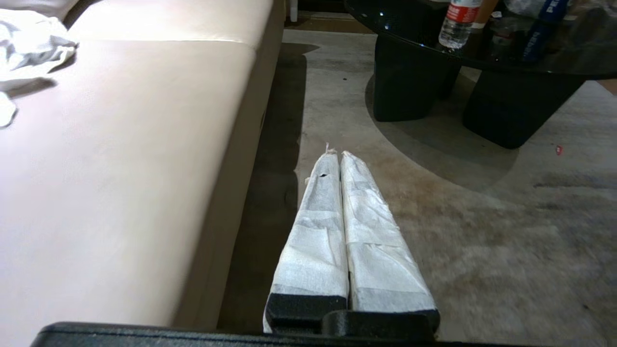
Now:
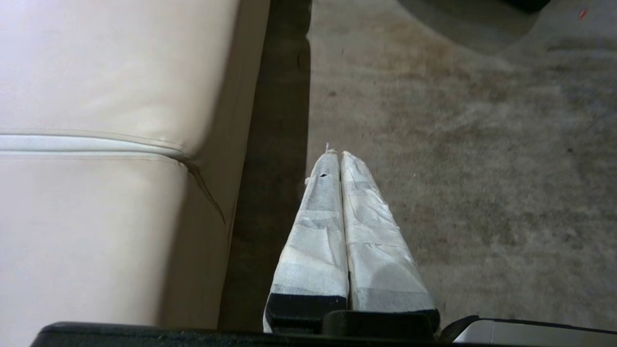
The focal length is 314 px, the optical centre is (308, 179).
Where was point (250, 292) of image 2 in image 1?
out of view
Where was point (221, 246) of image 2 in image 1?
out of view
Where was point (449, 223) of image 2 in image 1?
out of view
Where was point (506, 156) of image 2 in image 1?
[516, 314]
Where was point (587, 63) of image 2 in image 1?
[577, 201]
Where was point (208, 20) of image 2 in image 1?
[172, 218]
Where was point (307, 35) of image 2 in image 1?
[295, 170]
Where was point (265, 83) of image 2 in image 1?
[249, 222]
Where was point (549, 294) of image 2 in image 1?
out of view
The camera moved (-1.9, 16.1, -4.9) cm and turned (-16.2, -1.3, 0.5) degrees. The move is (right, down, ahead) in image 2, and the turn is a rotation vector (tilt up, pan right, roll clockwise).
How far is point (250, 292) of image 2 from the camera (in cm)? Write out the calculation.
Same point in image 1: out of view, so can't triangulate
Depth by eye: about 66.6 cm
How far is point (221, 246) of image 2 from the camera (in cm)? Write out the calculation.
Same point in image 1: out of view, so can't triangulate
Depth by eye: about 49.9 cm
